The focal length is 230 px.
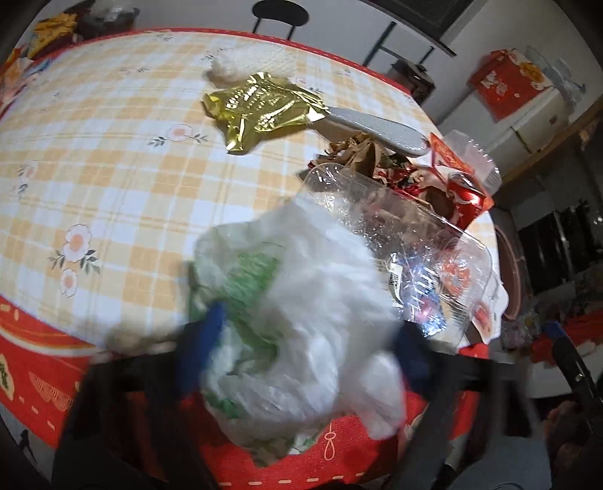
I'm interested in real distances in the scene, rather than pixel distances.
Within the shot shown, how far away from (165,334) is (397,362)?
0.161m

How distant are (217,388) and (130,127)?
0.280 meters

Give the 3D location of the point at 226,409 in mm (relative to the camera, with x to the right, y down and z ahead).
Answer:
(-40, 89, 95)

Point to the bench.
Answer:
(281,11)

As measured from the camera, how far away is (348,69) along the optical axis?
1.353ft

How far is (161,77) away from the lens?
236 mm

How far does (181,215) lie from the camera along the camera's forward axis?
0.185 meters

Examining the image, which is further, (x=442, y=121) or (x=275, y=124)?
(x=442, y=121)

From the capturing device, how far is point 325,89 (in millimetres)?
338

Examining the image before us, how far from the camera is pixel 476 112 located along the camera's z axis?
3.579ft

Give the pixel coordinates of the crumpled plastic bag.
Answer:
(302, 313)

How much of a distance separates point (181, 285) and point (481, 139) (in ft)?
5.785

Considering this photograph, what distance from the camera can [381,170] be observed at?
0.224 metres

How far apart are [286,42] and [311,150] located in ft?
1.235

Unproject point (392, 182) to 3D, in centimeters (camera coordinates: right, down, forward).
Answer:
(9.6, -6.3, 23.0)

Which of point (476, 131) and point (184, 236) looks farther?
point (476, 131)

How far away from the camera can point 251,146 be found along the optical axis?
0.229 metres

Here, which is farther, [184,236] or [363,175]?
[363,175]

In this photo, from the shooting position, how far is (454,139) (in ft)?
0.793
